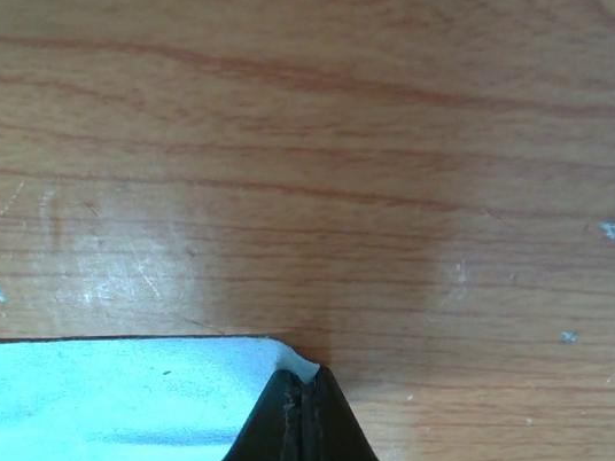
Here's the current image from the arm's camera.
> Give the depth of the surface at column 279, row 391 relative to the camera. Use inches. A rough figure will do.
3
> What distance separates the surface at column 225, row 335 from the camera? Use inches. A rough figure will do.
4
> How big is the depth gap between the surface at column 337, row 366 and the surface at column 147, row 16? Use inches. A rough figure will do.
1
